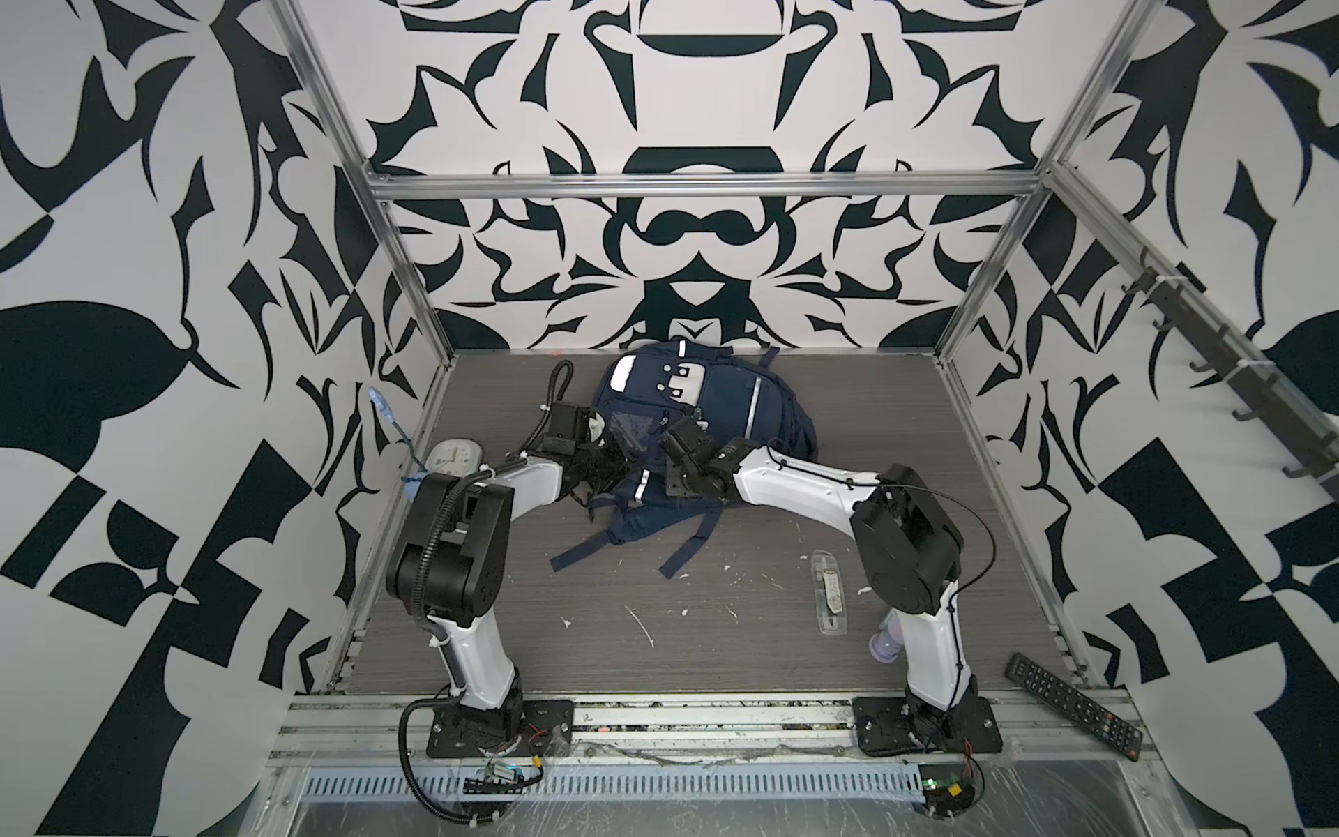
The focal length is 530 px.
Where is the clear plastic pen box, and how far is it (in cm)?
(830, 607), 85.4 cm
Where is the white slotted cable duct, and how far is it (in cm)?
(584, 783), 71.5 cm
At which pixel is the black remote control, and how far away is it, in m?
(1090, 715), 0.755 m
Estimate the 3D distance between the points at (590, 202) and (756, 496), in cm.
66.0
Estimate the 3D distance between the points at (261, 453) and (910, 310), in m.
1.237
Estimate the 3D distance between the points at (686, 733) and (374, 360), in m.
0.848
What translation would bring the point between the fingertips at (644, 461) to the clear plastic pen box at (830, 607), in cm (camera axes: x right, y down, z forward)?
30.8, 22.4, -11.9
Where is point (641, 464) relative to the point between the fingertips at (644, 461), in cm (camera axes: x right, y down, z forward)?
-0.3, 0.3, -2.1
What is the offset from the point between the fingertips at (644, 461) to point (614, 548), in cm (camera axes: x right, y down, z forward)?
-5.0, 14.9, -4.6
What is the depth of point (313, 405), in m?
0.845
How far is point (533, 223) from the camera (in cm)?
103.5
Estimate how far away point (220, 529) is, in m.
0.647
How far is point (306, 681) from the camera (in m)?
0.810
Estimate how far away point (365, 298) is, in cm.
97.0
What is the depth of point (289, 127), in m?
0.789
